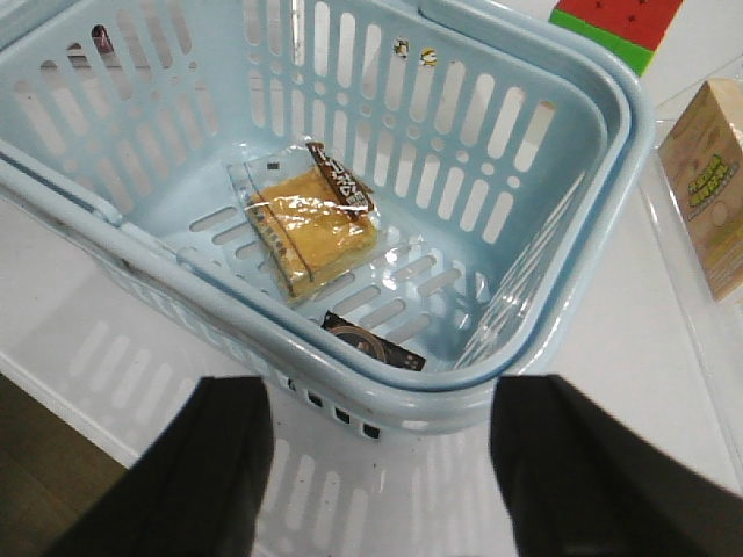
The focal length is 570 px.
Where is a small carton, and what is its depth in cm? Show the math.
Location: (700, 153)
Endpoints: (701, 86), (701, 265)
Apparent size = 265 - 86 = 179 px
True size ≈ 14.0 cm
Depth = focal length · true size / apparent size = 570 · 14.0 / 179 = 44.6 cm
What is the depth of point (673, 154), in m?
0.487
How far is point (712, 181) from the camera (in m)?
0.438
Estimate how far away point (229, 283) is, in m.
0.217
